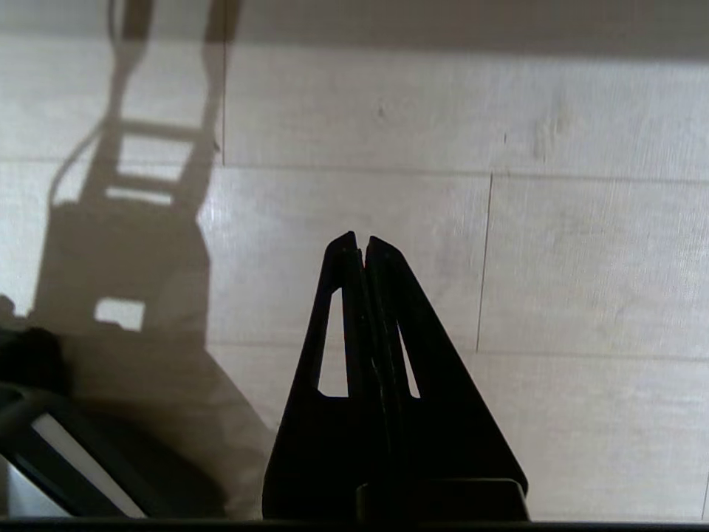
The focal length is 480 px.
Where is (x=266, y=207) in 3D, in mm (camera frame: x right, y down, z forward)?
(-95, -63, 503)

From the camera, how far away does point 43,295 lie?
50.6 centimetres

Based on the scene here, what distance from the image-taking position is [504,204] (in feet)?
1.677

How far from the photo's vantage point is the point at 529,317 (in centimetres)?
52.8

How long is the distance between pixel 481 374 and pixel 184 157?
1.311 ft

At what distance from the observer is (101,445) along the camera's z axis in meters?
0.350

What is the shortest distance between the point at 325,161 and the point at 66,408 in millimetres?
326

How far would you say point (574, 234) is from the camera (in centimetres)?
51.8

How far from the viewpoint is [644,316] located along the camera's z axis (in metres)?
0.532

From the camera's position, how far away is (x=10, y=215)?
49.3cm

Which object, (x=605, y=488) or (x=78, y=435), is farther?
(x=605, y=488)

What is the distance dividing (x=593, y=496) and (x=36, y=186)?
709 mm

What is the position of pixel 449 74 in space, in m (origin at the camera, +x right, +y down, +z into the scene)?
(0.096, -0.195, 0.491)

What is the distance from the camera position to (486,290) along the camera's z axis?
522 millimetres

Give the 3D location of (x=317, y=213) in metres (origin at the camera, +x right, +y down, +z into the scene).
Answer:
(-0.041, -0.055, 0.506)

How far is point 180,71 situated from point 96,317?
0.927 feet

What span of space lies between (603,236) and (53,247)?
59.5 cm

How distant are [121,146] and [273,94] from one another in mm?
171

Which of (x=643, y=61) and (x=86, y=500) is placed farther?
(x=643, y=61)

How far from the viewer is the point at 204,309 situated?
1.689 ft

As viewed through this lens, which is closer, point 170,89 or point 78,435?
point 78,435
